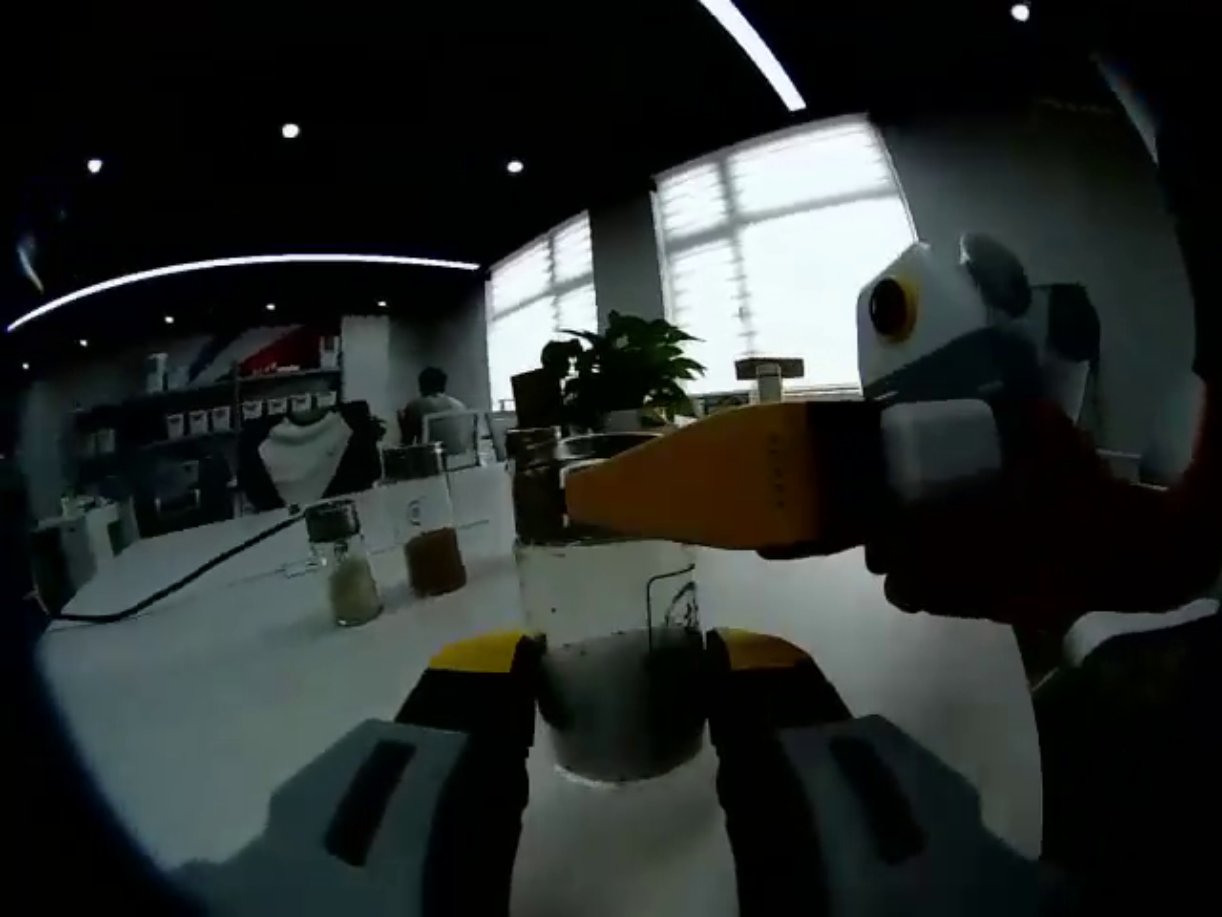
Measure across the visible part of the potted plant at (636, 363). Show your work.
Real size ≈ 32.5 cm
Opposite edges: (551, 378), (688, 355)
Size in pixels = sqrt((688 - 551)^2 + (378 - 355)^2) = 139 px
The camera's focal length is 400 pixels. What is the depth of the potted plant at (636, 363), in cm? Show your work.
Depth = focal length * real size / size in pixels = 400 * 32.5 / 139 = 93.5 cm
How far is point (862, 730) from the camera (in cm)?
5.2
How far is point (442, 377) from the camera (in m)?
2.596
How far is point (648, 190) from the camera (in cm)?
252.1
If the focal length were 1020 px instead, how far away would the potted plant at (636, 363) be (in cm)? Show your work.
Depth = focal length * real size / size in pixels = 1020 * 32.5 / 139 = 238.5 cm
